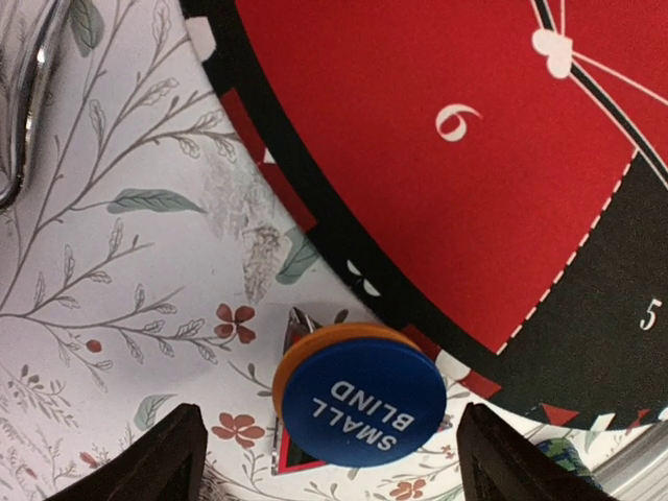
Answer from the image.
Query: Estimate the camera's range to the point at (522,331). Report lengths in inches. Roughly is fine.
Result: 4 inches
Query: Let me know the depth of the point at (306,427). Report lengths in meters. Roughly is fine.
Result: 0.10 meters
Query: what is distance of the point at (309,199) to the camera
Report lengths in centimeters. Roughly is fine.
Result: 10 centimeters
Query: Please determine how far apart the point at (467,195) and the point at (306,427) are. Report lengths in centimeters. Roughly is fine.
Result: 8 centimeters
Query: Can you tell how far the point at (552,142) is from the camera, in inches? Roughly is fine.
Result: 4 inches
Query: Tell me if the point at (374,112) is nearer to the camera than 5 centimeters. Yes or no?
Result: No
